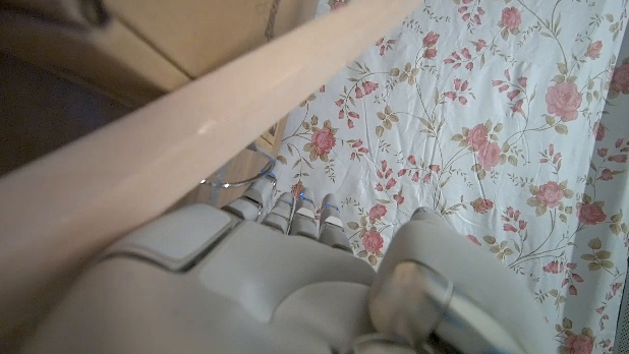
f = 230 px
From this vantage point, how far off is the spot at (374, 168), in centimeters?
52.4
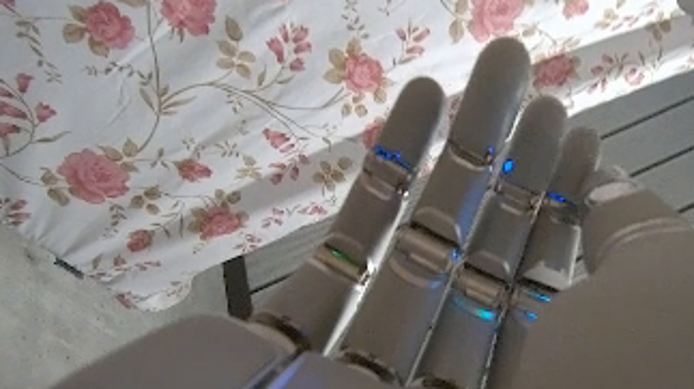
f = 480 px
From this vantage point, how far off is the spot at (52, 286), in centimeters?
103.1
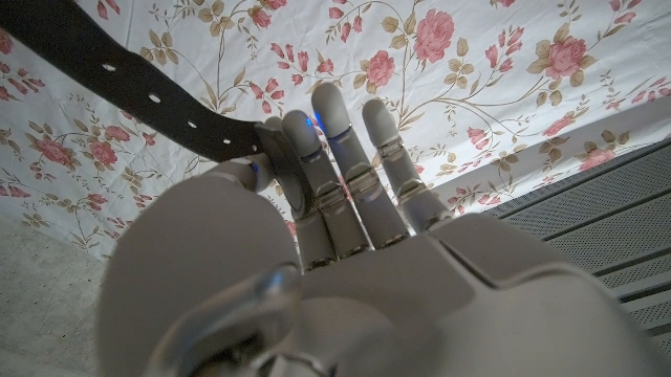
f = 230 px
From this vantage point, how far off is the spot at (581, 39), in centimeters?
35.9
